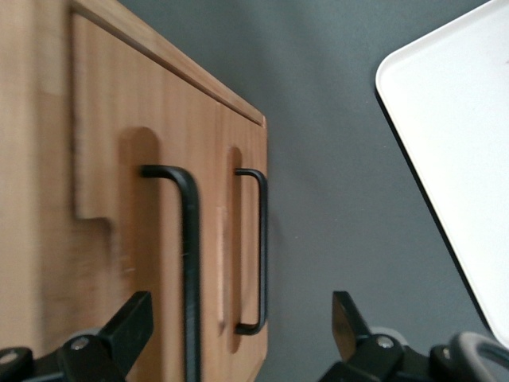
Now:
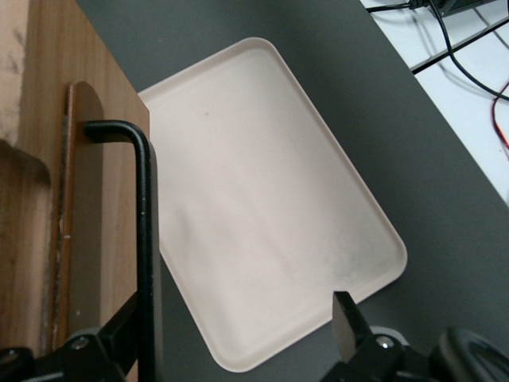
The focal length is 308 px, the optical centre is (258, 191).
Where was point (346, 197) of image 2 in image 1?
out of view
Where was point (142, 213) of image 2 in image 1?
moved
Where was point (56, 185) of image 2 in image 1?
moved
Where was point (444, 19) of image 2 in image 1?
out of view
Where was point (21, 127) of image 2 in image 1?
moved
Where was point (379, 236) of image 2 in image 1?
out of view
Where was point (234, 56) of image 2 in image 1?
out of view
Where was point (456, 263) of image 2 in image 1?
out of view
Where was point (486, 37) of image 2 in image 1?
out of view
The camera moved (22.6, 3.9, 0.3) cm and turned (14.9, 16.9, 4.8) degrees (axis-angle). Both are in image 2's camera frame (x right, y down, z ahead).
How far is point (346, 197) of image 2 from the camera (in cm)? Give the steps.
Match in image 1: out of view, so can't triangulate
Depth: about 38.9 cm
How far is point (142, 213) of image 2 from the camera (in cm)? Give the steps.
Match in image 1: it moved, so can't triangulate
Depth: about 13.2 cm
